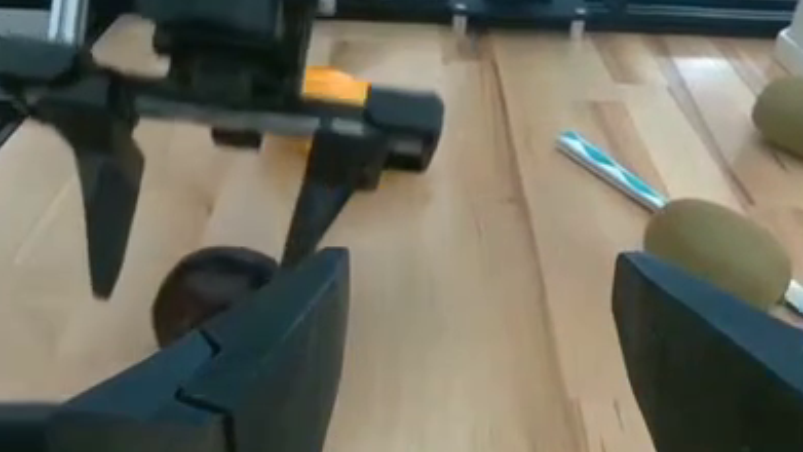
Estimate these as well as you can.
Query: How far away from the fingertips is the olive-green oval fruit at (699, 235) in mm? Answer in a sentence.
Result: The straight-line distance between the gripper tips and the olive-green oval fruit at (699, 235) is 243 mm.
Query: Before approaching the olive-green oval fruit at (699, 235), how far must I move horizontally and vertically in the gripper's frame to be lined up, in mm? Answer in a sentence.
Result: The in-plane displacement from the gripper axis to the olive-green oval fruit at (699, 235) amounts to 118 mm right and 91 mm down.
